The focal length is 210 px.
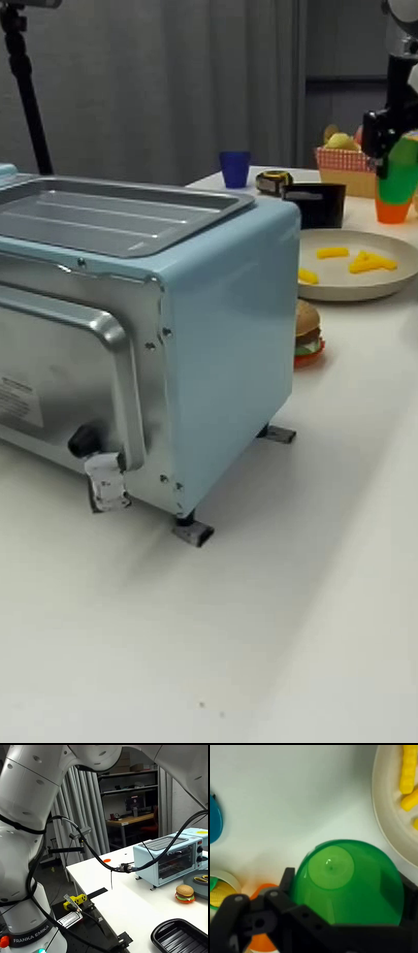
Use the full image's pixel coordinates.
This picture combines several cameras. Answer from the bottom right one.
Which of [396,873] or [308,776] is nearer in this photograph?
[396,873]

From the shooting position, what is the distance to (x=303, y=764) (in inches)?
9.61

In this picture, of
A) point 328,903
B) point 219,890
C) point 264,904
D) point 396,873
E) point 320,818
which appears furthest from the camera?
point 219,890

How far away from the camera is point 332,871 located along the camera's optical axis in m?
0.17

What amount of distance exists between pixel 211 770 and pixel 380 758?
7.87 inches

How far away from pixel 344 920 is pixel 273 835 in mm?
177

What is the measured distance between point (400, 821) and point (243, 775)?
199mm

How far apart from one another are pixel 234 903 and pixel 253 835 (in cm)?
20.6

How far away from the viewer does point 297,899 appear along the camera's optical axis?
5.61 inches

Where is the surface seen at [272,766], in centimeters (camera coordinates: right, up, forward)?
(-4.9, 9.8, 24.9)

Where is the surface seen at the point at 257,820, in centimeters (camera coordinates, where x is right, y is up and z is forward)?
(-7.9, 3.9, 28.8)

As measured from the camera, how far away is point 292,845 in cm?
30.2

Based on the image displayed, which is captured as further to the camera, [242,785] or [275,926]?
[242,785]

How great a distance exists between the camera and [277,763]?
0.25m

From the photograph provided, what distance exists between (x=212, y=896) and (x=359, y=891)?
236 mm

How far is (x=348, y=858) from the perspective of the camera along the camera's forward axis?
0.548ft

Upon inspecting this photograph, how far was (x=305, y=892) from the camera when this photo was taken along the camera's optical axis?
0.517ft

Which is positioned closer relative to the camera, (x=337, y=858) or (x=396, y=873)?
(x=396, y=873)

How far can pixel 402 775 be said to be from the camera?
0.752 ft

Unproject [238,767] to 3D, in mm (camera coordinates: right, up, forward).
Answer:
(-92, 100, 253)

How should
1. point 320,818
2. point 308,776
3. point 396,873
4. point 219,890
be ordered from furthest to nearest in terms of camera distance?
point 219,890, point 320,818, point 308,776, point 396,873

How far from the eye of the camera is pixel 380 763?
0.706 ft
